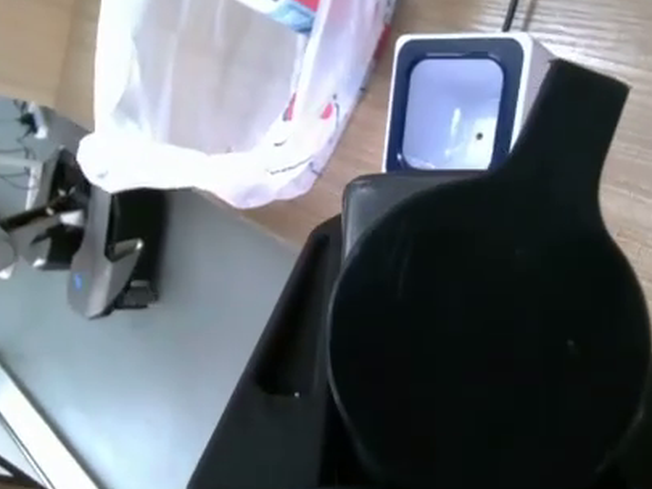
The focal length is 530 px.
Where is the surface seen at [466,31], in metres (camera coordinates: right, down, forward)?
(0.105, -0.159, 0.387)

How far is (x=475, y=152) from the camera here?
329 millimetres

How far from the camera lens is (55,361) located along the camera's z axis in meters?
2.45

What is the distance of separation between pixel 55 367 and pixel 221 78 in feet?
7.56

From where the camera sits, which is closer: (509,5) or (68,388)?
(509,5)

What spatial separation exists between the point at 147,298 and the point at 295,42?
1586mm

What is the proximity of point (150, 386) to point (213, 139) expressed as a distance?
5.255ft

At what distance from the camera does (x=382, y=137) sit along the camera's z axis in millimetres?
433

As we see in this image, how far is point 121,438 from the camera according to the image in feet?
6.80

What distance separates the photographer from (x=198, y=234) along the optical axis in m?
1.72

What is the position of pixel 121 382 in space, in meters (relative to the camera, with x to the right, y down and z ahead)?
(-0.766, 0.524, 2.075)

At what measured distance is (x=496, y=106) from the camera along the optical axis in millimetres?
317

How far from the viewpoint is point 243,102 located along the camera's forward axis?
0.54 meters

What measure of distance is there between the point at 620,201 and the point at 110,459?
2259 mm

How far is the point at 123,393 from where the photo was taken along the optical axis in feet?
6.78

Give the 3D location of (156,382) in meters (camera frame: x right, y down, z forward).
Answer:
(-0.586, 0.486, 1.914)

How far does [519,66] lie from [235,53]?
0.33 m

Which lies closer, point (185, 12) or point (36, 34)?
point (185, 12)

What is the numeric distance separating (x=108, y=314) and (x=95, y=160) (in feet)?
5.55

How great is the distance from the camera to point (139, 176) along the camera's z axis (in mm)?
397

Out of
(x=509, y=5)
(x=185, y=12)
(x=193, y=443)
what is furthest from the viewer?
(x=193, y=443)

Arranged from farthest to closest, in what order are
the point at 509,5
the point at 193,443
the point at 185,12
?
the point at 193,443
the point at 185,12
the point at 509,5

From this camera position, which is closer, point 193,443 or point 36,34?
point 36,34
